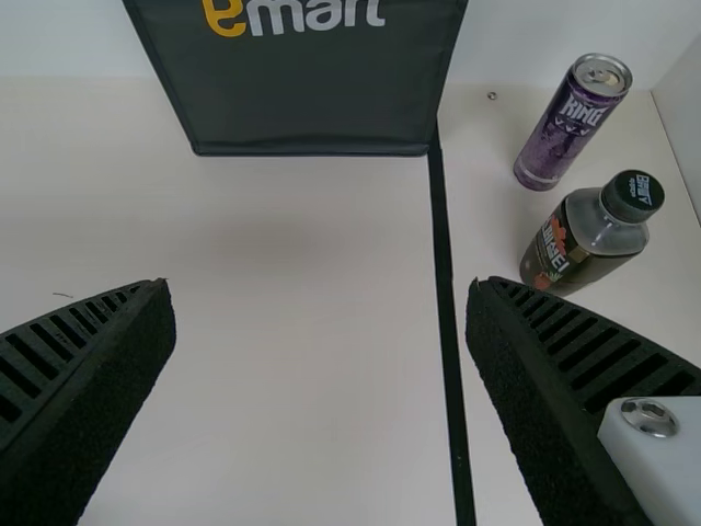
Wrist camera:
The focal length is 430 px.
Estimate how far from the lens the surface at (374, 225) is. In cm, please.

49.5 cm

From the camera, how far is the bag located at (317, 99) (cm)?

44.7 cm

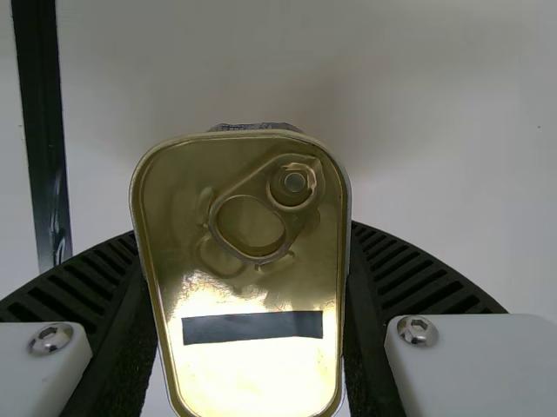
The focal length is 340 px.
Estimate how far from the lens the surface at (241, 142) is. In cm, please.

8.1 cm

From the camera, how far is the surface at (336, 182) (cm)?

8.4 cm

